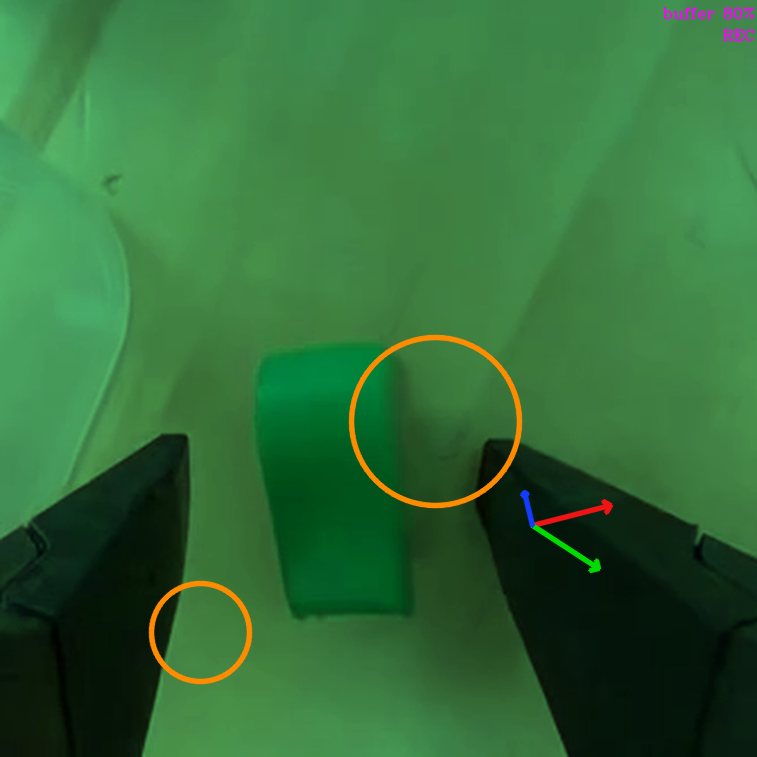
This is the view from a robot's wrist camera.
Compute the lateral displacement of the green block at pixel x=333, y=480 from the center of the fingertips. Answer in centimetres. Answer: left by 0.3 cm
